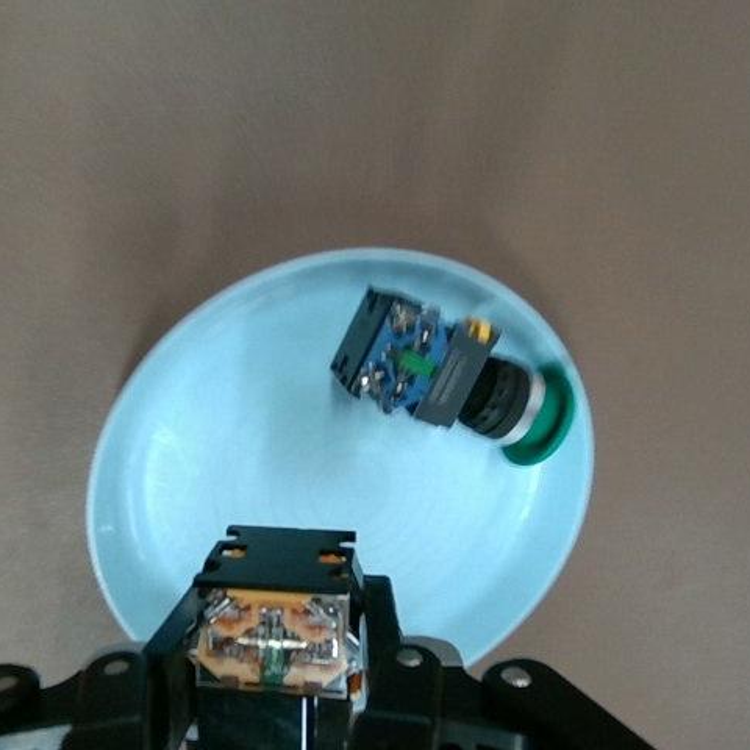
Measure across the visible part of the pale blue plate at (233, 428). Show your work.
Physical span ≈ 17.8 cm
Opposite edges: (101, 433), (591, 466)
Apparent span = sqrt((591 - 101)^2 + (466 - 433)^2) = 491 px
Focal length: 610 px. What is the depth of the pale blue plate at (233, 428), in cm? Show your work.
Distance = focal length * physical span / apparent span = 610 * 17.8 / 491 = 22.1 cm
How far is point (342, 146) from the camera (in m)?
0.195
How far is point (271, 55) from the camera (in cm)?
18.2
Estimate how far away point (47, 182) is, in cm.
18.1
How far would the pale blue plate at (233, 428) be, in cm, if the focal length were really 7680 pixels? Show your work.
Distance = focal length * physical span / apparent span = 7680 * 17.8 / 491 = 278.4 cm
